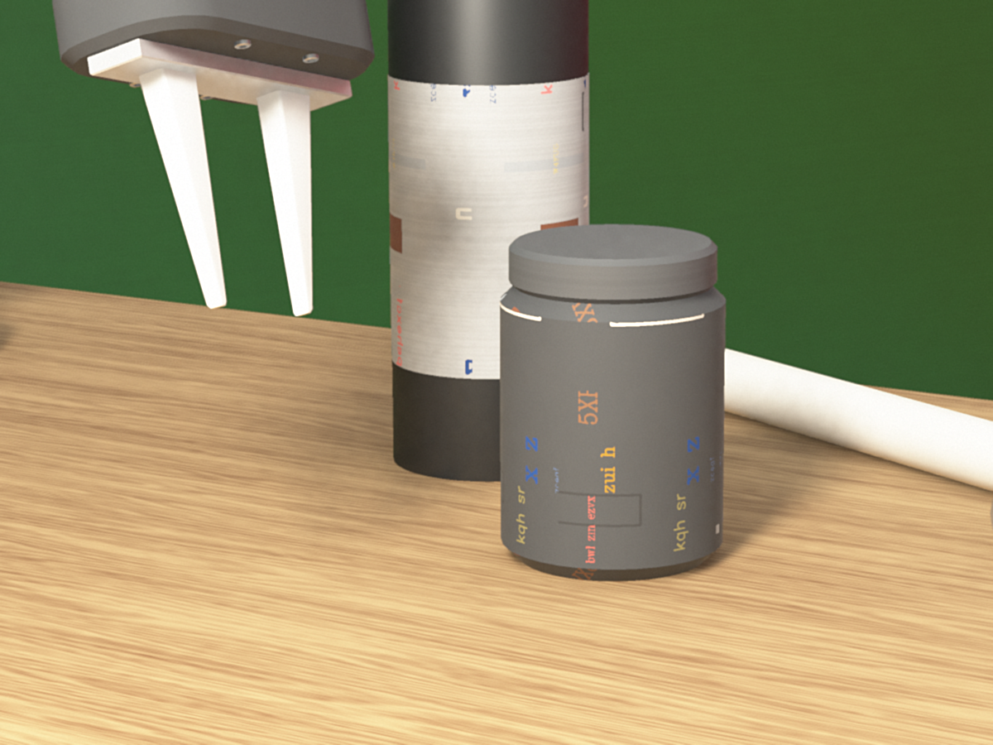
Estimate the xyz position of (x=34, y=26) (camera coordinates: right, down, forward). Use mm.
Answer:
(-528, -395, 3338)

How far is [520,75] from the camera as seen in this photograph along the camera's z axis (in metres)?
1.071

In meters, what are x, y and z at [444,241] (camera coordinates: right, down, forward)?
(-0.019, -0.049, 1.087)

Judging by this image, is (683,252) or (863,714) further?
(683,252)

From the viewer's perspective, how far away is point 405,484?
3.610 ft

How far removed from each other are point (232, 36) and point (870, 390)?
14.07 inches

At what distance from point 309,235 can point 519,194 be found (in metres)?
0.171

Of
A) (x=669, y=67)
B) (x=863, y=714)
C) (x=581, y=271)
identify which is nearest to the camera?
(x=863, y=714)

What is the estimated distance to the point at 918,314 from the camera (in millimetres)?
4074

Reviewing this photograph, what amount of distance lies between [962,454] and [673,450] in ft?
0.530

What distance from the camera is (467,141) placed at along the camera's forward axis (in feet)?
3.528

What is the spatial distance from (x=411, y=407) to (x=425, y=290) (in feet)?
0.155

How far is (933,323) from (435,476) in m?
3.050

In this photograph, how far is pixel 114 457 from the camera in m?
1.143

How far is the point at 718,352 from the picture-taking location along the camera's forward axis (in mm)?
976

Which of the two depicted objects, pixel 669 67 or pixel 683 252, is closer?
pixel 683 252

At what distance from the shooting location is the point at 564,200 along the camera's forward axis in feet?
3.584

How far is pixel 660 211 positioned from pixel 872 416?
2.712 m

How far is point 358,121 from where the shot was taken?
3.572 meters

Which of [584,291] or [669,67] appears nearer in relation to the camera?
[584,291]

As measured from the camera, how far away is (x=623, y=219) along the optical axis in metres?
3.795

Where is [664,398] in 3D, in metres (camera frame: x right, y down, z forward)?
(0.055, 0.009, 0.960)

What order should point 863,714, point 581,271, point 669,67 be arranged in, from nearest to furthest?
1. point 863,714
2. point 581,271
3. point 669,67
